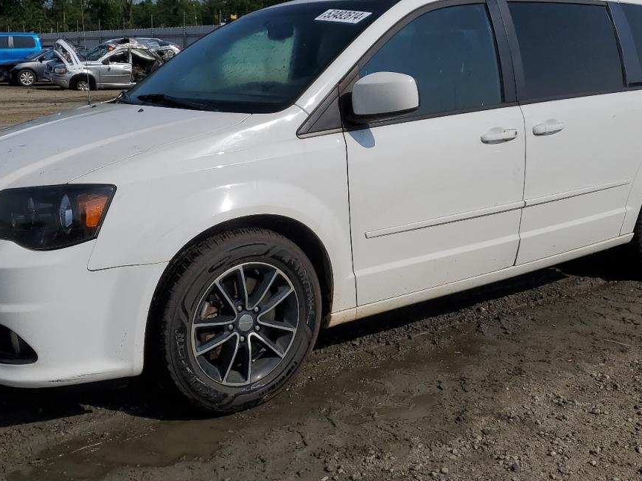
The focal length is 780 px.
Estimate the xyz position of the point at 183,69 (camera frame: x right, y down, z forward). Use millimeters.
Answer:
(-761, -946, 4261)

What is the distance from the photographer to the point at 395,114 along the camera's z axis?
11.8 feet

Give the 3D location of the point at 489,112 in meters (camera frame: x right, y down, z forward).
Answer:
(0.86, -0.66, 3.98)

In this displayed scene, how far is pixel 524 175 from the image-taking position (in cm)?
412

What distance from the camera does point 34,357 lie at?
9.75 feet

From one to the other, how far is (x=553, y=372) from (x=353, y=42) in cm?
188

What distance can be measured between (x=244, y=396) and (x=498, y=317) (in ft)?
6.16

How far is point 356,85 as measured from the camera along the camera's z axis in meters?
3.40

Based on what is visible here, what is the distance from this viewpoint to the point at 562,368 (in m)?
3.92

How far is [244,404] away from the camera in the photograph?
3.37 meters

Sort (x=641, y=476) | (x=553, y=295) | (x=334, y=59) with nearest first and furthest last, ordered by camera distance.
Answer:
(x=641, y=476), (x=334, y=59), (x=553, y=295)

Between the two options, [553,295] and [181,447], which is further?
[553,295]

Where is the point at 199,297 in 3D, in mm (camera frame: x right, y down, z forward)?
(-487, 226, 3138)

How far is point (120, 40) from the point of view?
31.0m

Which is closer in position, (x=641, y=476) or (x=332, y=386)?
(x=641, y=476)

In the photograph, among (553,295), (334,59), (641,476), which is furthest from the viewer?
(553,295)

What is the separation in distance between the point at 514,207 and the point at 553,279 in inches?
57.7

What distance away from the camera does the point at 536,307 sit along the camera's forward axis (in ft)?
15.8

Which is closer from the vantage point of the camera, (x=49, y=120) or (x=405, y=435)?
(x=405, y=435)

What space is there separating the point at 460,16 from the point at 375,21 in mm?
569

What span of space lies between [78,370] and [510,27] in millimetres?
2820

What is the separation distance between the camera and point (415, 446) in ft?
10.4

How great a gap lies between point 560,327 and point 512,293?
0.61 meters
